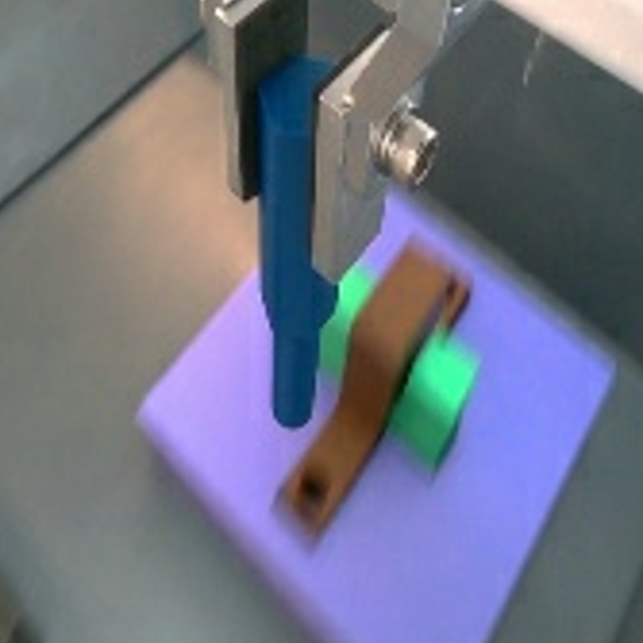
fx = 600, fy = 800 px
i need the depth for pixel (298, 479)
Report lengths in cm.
36.5 centimeters
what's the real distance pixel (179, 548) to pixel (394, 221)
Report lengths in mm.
241 millimeters
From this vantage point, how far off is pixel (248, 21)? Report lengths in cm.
12.7 centimeters
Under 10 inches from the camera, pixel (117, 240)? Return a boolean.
False
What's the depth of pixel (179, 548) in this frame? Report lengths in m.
0.404 meters
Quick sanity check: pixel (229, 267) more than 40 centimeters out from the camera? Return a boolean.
True
